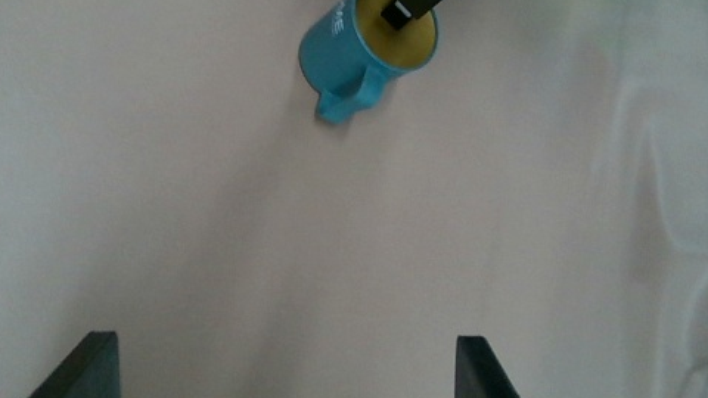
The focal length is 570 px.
Should the gripper move to the right or to the left in order to line up with the handle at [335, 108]? -> right
Do the jaws appear to the left of the cup? Write 1 for yes and 0 for no. -> 1
